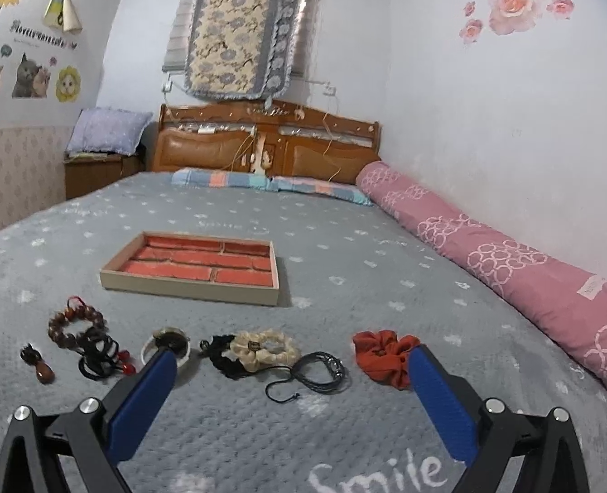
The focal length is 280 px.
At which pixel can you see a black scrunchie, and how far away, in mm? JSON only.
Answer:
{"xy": [222, 360], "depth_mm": 306}

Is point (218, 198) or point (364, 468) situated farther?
point (218, 198)

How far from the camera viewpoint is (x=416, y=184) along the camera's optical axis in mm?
1547

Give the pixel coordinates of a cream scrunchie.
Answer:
(266, 348)

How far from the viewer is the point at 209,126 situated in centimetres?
198.1

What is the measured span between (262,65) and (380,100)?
101.9 cm

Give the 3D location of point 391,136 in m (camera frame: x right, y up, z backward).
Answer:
(0.686, 0.863, -1.979)

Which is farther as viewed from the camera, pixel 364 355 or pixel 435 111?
pixel 435 111

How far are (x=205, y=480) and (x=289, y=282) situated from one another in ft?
1.398

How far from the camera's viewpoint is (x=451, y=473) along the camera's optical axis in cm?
18.3

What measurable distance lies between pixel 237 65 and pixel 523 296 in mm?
2279

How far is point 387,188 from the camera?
167.4 centimetres

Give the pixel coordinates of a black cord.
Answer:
[312,373]

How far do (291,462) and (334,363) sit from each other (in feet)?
0.527

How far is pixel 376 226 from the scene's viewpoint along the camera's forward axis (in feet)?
4.033

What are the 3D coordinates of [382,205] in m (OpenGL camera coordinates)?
(0.470, 0.245, -1.607)

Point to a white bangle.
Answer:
(168,345)

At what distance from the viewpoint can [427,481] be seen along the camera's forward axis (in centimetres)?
17.7

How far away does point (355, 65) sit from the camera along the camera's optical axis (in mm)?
1990

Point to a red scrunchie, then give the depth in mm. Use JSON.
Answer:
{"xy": [383, 356], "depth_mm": 325}

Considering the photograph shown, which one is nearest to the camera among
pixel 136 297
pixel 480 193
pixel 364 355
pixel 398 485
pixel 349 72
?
pixel 398 485

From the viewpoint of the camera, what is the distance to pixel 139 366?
0.275 meters
